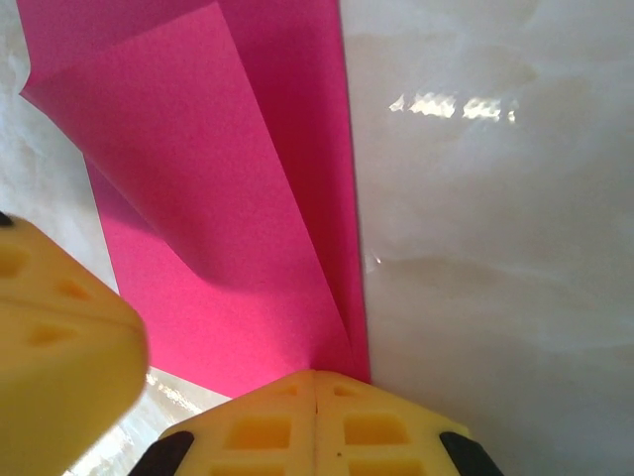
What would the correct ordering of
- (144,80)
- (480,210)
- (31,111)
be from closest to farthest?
(480,210), (144,80), (31,111)

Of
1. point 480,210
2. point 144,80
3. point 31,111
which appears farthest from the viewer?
point 31,111

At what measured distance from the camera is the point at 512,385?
0.215ft

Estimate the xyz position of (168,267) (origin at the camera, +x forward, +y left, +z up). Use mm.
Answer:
(107, 41, -7)

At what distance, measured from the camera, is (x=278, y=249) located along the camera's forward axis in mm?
81

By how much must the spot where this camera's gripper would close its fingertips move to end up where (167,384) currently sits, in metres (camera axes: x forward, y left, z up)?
(0.040, 0.052, -0.013)

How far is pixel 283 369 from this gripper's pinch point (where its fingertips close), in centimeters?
1.0

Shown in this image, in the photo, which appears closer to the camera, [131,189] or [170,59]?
[170,59]

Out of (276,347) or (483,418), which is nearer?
(483,418)

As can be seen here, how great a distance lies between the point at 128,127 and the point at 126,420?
0.126 m

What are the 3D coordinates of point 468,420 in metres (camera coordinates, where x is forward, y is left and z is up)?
(0.072, -0.028, -0.033)

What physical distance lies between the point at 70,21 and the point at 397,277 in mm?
106

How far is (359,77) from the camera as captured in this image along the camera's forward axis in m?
0.065

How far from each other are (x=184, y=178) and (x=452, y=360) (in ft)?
0.223

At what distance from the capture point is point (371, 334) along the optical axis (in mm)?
79

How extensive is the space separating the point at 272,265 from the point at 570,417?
0.059 metres

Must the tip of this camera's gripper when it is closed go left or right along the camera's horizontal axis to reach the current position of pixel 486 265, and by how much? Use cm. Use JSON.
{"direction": "right", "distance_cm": 2.7}

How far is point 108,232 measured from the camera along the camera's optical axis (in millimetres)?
122

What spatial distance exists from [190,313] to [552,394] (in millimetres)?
86

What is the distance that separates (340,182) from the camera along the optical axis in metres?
0.071

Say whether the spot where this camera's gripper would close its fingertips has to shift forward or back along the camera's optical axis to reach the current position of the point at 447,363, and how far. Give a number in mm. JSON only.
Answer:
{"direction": "back", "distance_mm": 22}

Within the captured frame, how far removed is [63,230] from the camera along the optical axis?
140 mm

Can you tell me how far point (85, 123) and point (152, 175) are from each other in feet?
0.095

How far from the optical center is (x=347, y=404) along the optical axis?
0.073 meters

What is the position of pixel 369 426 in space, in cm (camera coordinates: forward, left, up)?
(7.1, -0.9, -3.4)

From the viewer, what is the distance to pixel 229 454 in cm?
5.8

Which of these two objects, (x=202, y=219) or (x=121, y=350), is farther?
(x=202, y=219)
